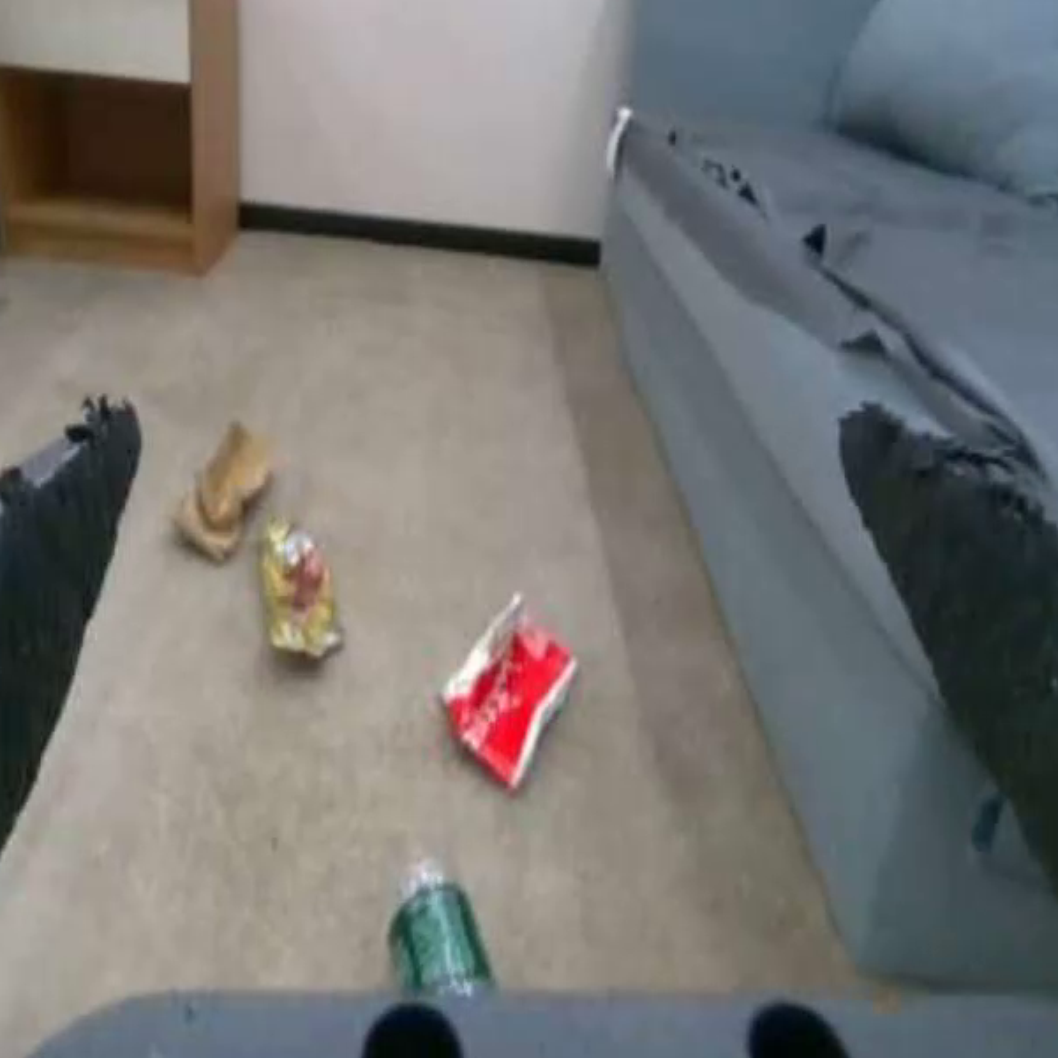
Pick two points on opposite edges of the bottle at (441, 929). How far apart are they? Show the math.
Physical size ≈ 5.6 cm
Endpoints: (389, 944), (477, 919)
Size in the image = √((477 - 389)² + (944 - 919)²) = 91 px
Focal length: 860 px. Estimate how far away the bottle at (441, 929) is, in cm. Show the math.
Depth = focal length × physical size / size in the image = 860 × 5.6 / 91 = 52.9 cm
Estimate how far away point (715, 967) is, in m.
0.60
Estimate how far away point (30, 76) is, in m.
1.72
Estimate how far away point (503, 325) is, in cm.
160.1
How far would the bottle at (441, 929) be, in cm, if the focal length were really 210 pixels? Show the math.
Depth = focal length × physical size / size in the image = 210 × 5.6 / 91 = 12.9 cm
